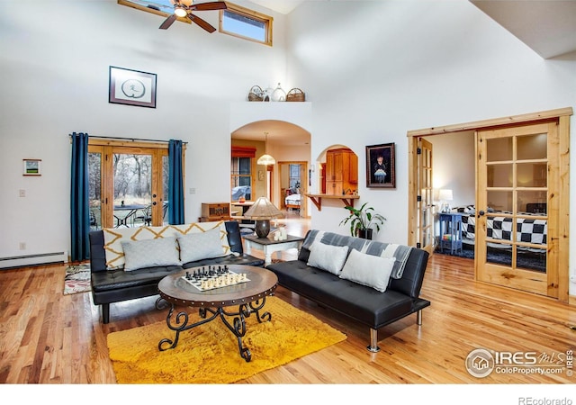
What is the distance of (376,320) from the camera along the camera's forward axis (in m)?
2.41

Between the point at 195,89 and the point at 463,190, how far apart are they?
5.67 metres

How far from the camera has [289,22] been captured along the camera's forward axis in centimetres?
736

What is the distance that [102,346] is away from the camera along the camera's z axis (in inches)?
100

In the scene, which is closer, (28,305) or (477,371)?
(477,371)

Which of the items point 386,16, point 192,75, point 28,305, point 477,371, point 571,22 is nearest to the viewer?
point 477,371

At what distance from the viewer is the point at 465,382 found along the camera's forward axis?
81.6 inches

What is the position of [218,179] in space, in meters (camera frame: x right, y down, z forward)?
(-1.45, -0.48, 6.85)

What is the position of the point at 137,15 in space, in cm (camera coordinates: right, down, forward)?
(-268, -332, 586)

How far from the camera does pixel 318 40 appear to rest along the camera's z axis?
6.51m

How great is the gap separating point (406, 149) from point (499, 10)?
2.57m

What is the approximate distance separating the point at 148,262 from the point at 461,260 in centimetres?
470

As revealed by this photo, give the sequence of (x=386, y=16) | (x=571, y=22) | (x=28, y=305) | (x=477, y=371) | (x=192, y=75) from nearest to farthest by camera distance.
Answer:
1. (x=477, y=371)
2. (x=571, y=22)
3. (x=28, y=305)
4. (x=386, y=16)
5. (x=192, y=75)

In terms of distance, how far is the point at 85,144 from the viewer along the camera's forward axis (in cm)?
539

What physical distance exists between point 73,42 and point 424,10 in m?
5.46

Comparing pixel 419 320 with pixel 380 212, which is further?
pixel 380 212

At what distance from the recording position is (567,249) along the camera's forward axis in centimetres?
344

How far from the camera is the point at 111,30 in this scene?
18.5 feet

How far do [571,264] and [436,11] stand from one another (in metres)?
3.56

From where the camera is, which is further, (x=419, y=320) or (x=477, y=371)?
(x=419, y=320)

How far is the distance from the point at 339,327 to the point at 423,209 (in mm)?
3137

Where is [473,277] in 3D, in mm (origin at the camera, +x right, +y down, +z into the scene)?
(2453, 992, 4355)

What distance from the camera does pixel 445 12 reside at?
4426 mm
